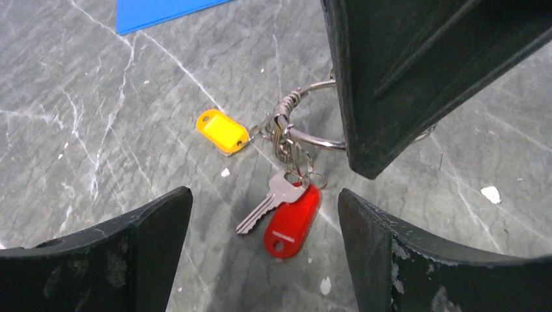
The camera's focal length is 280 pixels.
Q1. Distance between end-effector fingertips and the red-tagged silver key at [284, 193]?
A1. Something like 27 mm.

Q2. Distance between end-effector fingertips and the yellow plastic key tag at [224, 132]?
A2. Something like 67 mm.

